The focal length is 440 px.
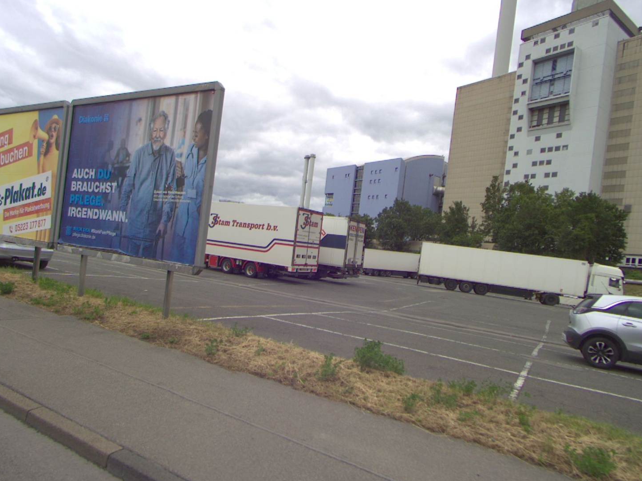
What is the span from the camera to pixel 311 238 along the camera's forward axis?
79.6ft

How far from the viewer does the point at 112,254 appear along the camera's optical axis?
7257 mm

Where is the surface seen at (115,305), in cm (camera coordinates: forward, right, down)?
(720, -347, 105)

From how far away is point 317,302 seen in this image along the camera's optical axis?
56.7ft

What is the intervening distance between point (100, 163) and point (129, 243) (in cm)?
164

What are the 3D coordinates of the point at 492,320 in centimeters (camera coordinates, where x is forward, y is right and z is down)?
(1836, 708, 319)

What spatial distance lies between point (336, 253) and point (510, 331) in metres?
12.3

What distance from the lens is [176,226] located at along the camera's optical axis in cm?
663

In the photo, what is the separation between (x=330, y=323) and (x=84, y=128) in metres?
6.61

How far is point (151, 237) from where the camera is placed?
22.5 ft

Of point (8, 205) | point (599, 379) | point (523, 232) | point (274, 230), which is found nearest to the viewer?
point (599, 379)

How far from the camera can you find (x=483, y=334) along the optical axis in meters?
13.3

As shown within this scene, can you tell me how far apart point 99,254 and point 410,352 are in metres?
5.77

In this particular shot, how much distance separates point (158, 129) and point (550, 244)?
7233 centimetres

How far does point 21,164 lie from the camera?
29.3 ft

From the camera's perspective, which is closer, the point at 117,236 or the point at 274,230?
the point at 117,236

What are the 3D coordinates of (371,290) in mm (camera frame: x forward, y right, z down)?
(25496, 2881, 2820)

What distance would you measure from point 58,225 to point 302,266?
52.9 feet

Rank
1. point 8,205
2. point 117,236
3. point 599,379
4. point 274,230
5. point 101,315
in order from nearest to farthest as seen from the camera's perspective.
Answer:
point 101,315 < point 117,236 < point 599,379 < point 8,205 < point 274,230

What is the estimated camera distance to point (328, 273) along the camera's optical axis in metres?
27.5

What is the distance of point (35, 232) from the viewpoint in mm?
8492

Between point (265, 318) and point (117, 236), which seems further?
point (265, 318)
